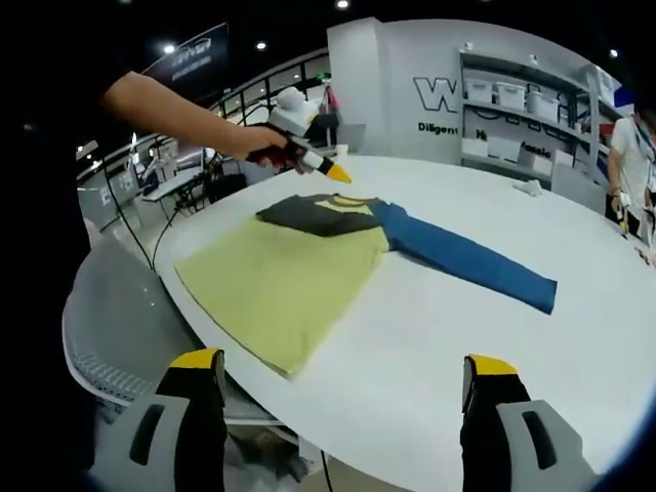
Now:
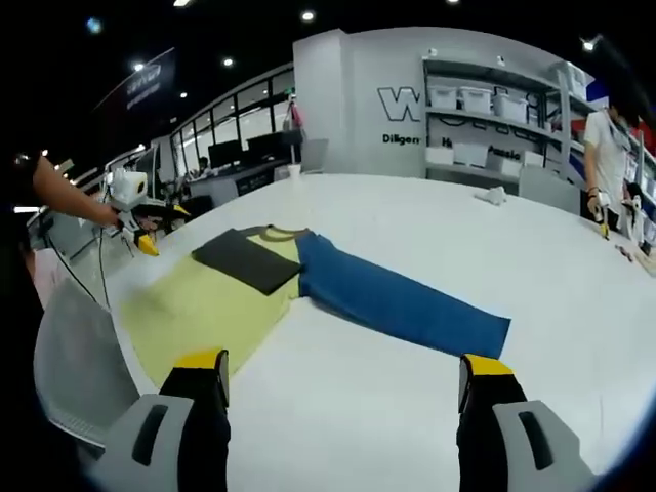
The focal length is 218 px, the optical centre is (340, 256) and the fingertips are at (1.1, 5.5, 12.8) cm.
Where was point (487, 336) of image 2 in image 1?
[542, 293]
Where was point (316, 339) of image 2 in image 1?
[415, 285]
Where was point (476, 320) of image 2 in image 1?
[532, 279]
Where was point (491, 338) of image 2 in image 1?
[544, 295]
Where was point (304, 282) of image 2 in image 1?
[392, 239]
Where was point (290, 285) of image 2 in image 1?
[377, 241]
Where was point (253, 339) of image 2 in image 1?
[351, 287]
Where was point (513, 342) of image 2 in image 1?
[560, 300]
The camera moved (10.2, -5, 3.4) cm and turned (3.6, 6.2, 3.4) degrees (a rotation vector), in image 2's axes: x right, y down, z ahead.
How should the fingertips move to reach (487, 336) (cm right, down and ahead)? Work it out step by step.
Same point in image 1: (542, 293)
Lens distortion: too large to triangulate
Estimated depth: about 21.5 cm
Right of the camera: about 18.7 cm
Down from the camera: about 10.2 cm
Offset = (right, down, depth) - fingertips = (18.7, 10.2, 21.5) - (1.1, 5.5, 12.8) = (17.6, 4.7, 8.7) cm
Would closing now pinch that exact spot? no
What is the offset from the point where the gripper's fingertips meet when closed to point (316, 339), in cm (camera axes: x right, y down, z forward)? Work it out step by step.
Same point in image 1: (415, 285)
Lens distortion: too large to triangulate
Estimated depth: about 25.0 cm
Right of the camera: about -3.0 cm
Down from the camera: about 10.2 cm
Offset = (right, down, depth) - fingertips = (-3.0, 10.2, 25.0) - (1.1, 5.5, 12.8) = (-4.1, 4.7, 12.2) cm
Would closing now pinch that exact spot? no
